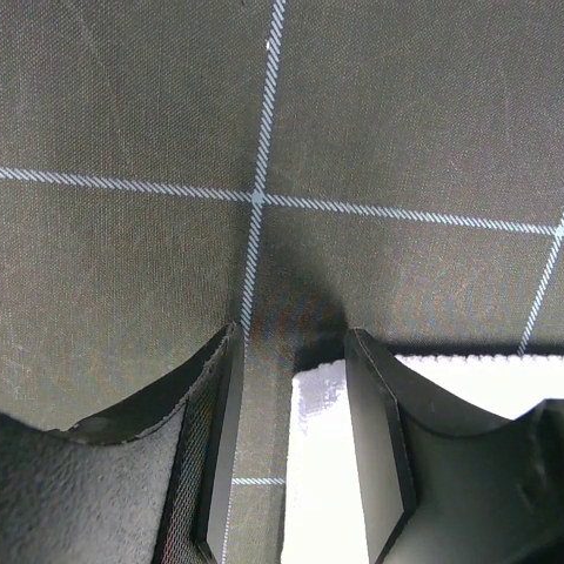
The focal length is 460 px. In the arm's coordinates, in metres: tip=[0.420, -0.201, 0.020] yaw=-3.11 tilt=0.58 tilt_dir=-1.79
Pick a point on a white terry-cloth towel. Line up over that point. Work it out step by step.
White terry-cloth towel: pixel (324, 529)
Going straight down, the gripper lands at: (290, 331)
Error right in the image ~ 0.013 m
Error up in the image ~ -0.091 m
Image right, in the arm's axes = (cos(yaw), sin(yaw)) = (cos(-3.11), sin(-3.11)) = (-1.000, -0.032)
Image up, in the arm's axes = (-sin(yaw), cos(yaw)) = (0.032, -1.000)
Move = error right * image right + error up * image up = 0.013 * (-1.000, -0.032) + (-0.091) * (0.032, -1.000) = (-0.016, 0.091) m
Target = tip + move = (0.420, -0.201) + (-0.016, 0.091) = (0.404, -0.110) m
Length of the move = sqrt((-0.016)**2 + 0.091**2) = 0.092 m
Lined up to begin with (within 0.02 m)? 0.092 >= 0.02, so no
